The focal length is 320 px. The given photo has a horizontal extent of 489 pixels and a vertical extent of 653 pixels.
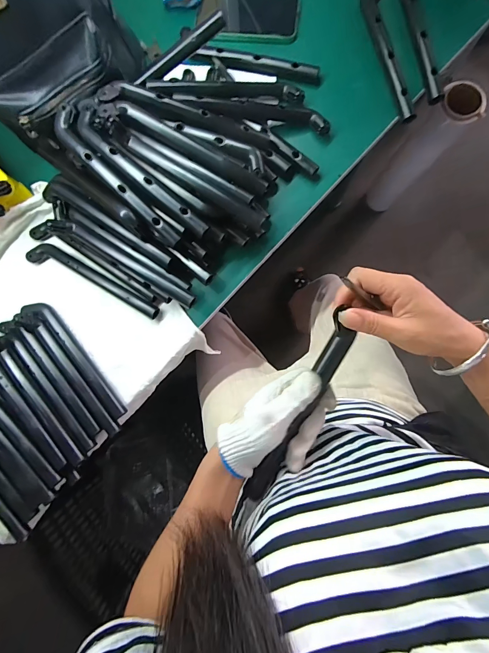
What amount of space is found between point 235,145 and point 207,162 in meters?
0.049

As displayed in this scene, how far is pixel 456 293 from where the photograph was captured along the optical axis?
111.5cm

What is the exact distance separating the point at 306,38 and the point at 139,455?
1.049 metres

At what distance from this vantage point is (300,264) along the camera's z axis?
4.212ft

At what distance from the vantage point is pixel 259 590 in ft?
0.682

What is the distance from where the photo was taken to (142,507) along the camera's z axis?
0.906 metres

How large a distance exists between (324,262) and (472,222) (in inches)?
26.78

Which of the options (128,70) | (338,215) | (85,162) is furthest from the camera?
(338,215)

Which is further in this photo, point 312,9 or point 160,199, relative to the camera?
point 312,9

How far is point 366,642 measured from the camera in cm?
18.7

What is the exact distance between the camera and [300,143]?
506mm

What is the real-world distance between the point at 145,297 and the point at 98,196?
0.163 metres

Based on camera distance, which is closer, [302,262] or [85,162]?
[85,162]

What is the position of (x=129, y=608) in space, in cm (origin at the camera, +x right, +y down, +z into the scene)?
(-11.9, 28.9, 33.4)

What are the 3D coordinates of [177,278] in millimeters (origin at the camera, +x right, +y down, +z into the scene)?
(-101, -72, 465)

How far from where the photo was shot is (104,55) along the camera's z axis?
398 millimetres

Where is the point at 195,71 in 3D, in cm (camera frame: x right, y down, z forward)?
(-8.3, -42.3, 50.3)

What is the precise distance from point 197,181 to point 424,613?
45.5 centimetres

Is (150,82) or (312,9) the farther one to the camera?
(312,9)

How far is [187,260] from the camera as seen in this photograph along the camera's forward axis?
1.544ft

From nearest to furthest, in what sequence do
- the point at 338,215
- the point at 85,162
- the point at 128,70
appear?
1. the point at 85,162
2. the point at 128,70
3. the point at 338,215

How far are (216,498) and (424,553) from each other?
196 mm

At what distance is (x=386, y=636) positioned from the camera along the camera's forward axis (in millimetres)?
188
